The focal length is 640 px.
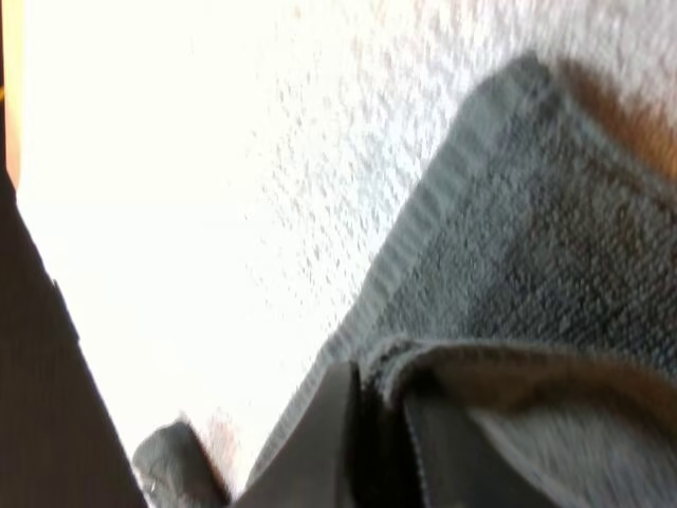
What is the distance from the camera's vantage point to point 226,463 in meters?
0.42

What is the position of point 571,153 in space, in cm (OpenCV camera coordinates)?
(6.1, -3.0, 17.6)

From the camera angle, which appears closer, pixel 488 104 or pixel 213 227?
pixel 488 104

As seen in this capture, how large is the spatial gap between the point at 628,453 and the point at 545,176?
0.08m

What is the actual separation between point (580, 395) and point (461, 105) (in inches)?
3.58

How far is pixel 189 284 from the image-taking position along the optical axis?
393mm

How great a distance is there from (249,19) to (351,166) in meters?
0.08

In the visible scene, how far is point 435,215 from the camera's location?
0.731ft

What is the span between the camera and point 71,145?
506 mm

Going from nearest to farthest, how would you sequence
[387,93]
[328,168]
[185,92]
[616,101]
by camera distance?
[616,101] → [387,93] → [328,168] → [185,92]

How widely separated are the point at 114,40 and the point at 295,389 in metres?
0.23

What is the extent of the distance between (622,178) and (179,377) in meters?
0.36

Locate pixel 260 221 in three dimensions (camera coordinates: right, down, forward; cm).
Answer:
(-4.0, -2.0, 30.3)

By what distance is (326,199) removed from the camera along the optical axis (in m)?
0.26

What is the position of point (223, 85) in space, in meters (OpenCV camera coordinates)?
(-0.056, -0.082, 0.295)

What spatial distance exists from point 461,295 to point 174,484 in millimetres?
304

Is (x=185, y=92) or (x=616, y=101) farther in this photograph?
(x=185, y=92)

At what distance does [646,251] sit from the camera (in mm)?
167

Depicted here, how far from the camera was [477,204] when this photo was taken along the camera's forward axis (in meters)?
0.21

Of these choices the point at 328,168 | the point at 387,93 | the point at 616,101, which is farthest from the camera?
the point at 328,168

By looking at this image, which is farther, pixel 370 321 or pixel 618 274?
pixel 370 321

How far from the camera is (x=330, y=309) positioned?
10.85 inches

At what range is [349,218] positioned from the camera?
0.25 meters
